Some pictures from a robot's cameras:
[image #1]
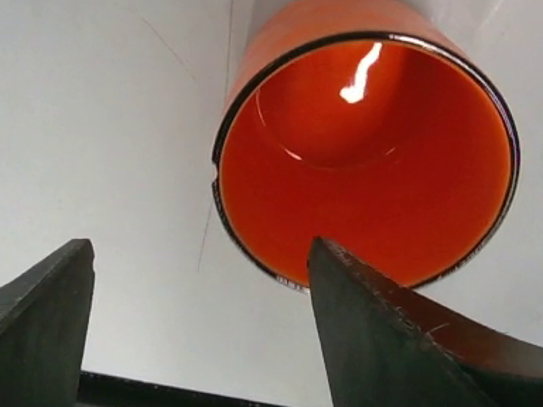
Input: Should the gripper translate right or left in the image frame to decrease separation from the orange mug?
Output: right
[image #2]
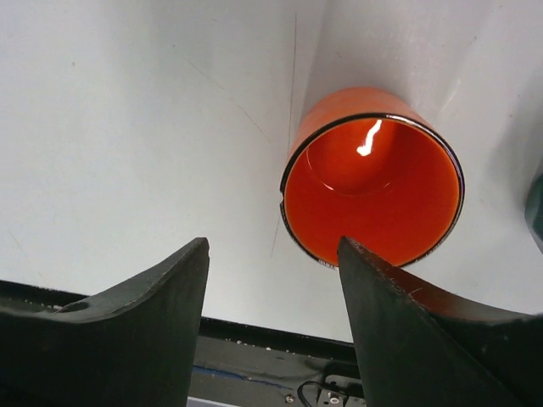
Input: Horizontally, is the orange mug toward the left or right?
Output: right
